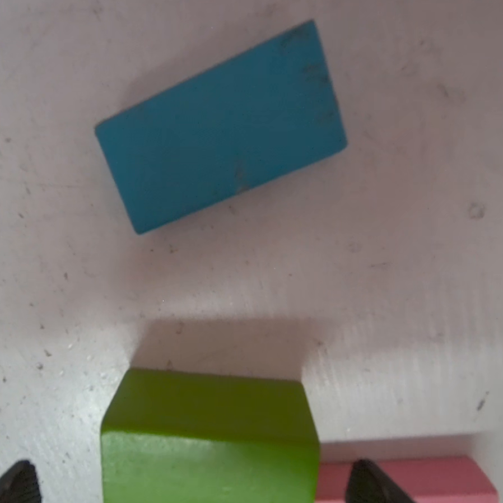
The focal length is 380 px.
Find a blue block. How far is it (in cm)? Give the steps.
Position in the image: (222, 126)
Edge pixels: (112, 174), (332, 83)
Span in the image = sqrt((332 - 112)^2 + (174 - 83)^2) = 238 px
Real span ≈ 6.0 cm
Distance from the camera = focal length * real span / span in the image = 380 * 6.0 / 238 = 9.6 cm
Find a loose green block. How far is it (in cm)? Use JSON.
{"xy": [208, 455], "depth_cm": 10.7}
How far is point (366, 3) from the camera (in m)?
0.099
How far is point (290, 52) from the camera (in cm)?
9.1
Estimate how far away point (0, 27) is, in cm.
10.8
